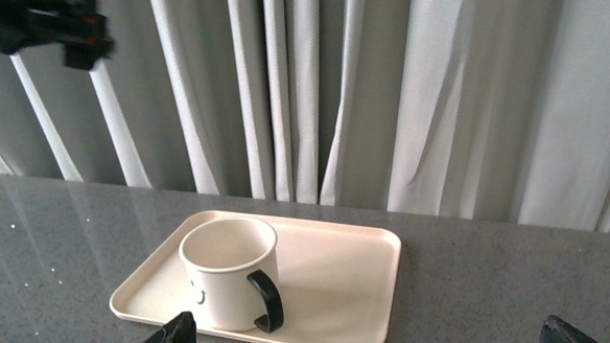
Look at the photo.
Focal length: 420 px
Prompt: Straight-line distance, gripper fingertips to the mug?
(A) 4 in
(B) 15 in
(C) 29 in
(D) 8 in
Response: (B) 15 in

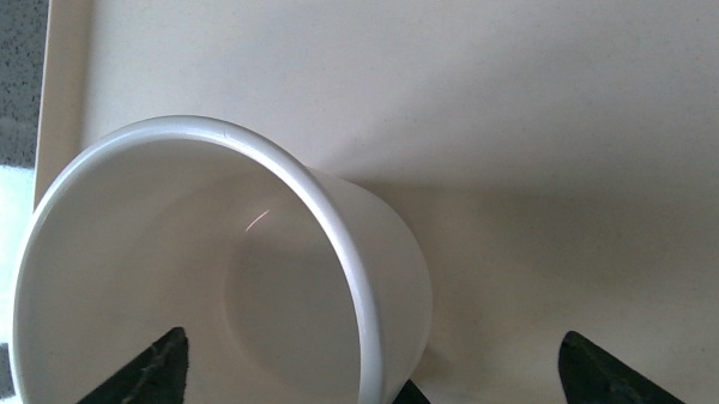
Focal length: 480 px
Prompt: Straight-line distance, gripper fingertips to the mug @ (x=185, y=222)?
(A) 1 in
(B) 2 in
(C) 3 in
Response: (C) 3 in

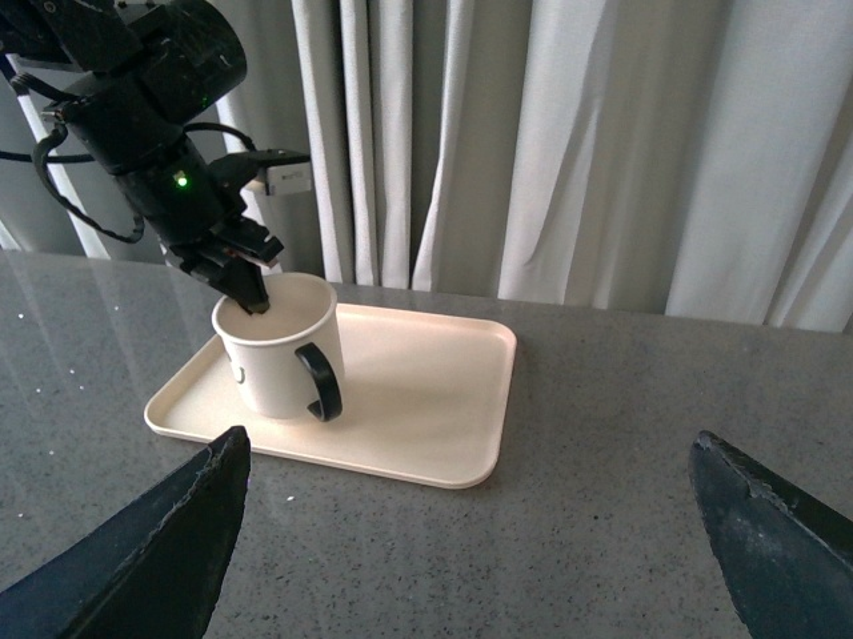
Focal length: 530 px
Prompt: Straight-line distance, gripper fingertips to the mug?
(A) 19 in
(B) 12 in
Response: (B) 12 in

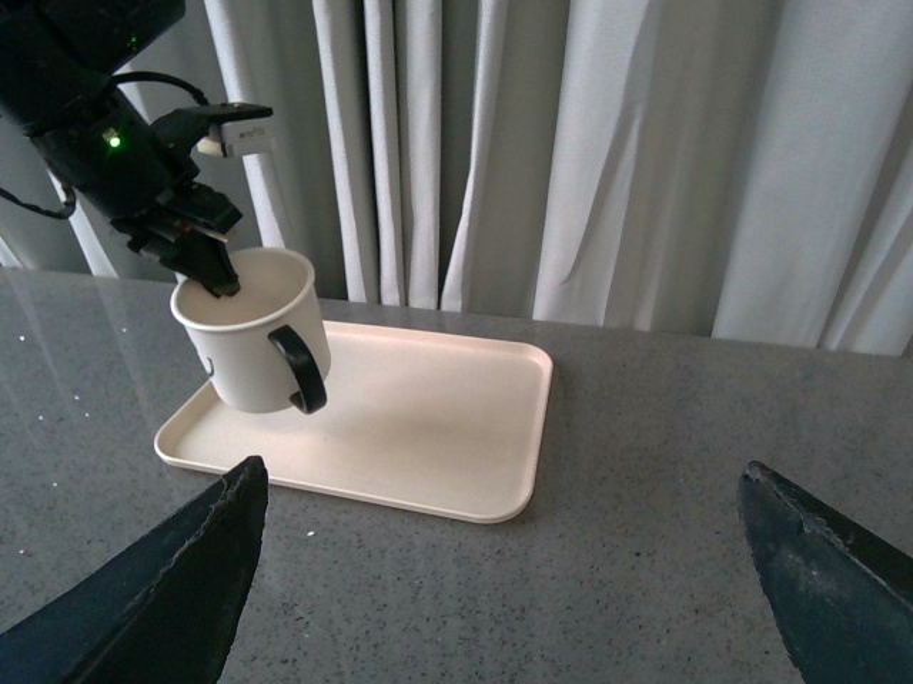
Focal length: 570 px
Prompt: Straight-line distance, gripper fingertips to the mug?
(A) 32 in
(B) 7 in
(C) 12 in
(D) 20 in
Response: (C) 12 in

